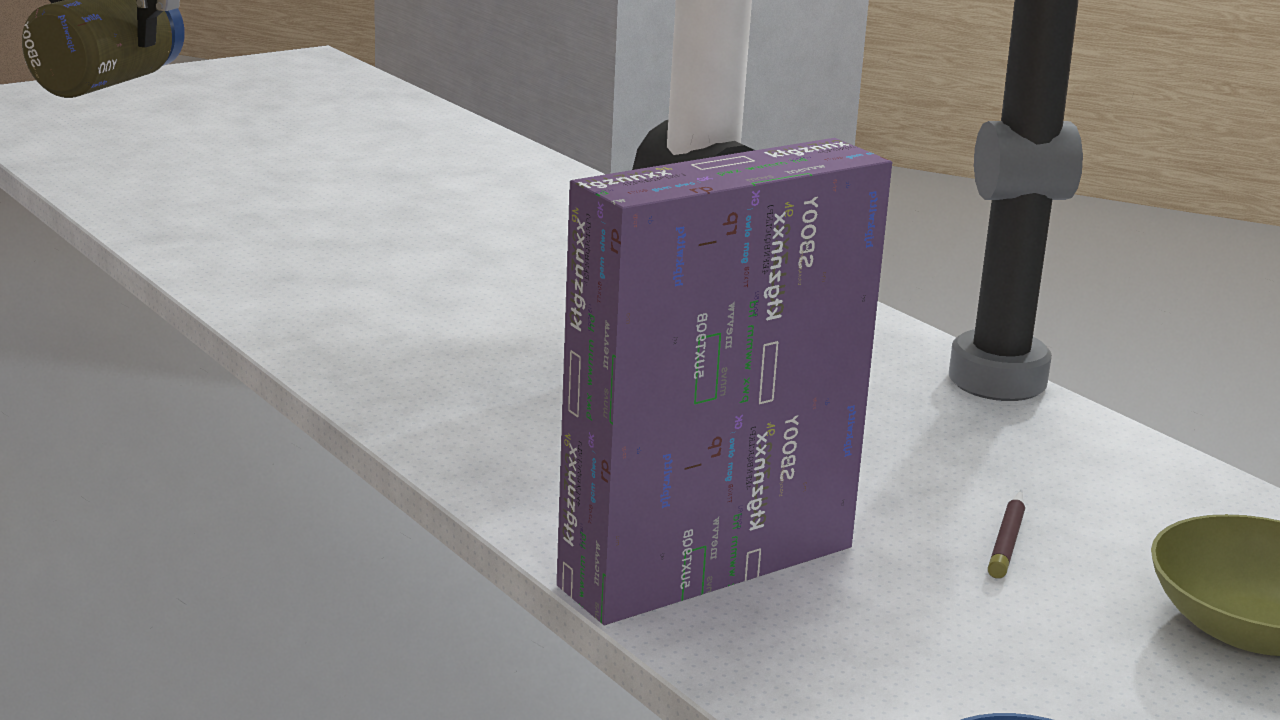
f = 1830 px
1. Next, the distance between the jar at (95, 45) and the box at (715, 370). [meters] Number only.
0.45
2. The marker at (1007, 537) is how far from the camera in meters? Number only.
1.29
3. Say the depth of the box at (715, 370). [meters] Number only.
1.16
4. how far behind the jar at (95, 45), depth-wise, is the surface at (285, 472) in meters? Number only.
1.56
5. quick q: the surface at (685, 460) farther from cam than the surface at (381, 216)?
Nope.
